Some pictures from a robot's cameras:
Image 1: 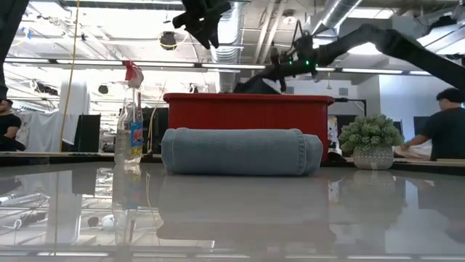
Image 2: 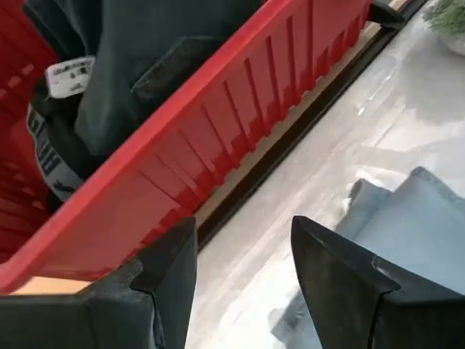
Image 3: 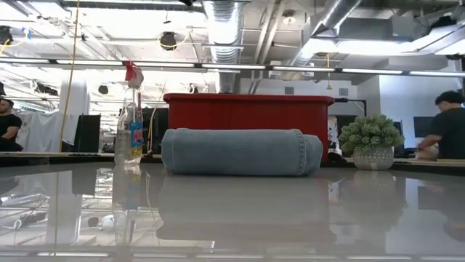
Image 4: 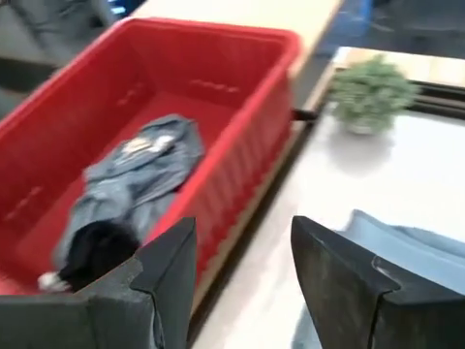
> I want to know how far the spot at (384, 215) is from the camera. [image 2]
33.3 centimetres.
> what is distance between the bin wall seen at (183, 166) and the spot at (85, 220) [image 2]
Somewhere around 11.7 centimetres.
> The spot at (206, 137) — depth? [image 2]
Its depth is about 33.0 centimetres.
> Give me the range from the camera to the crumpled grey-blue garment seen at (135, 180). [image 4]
It's 58.5 centimetres away.
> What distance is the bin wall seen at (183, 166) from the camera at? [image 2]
The camera is 33.3 centimetres from the bin wall seen at (183, 166).
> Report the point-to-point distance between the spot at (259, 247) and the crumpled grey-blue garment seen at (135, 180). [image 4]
That's roughly 26.2 centimetres.
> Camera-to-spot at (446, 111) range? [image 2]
Estimated at 43.9 centimetres.
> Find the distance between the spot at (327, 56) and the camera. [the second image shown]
Somewhere near 43.7 centimetres.
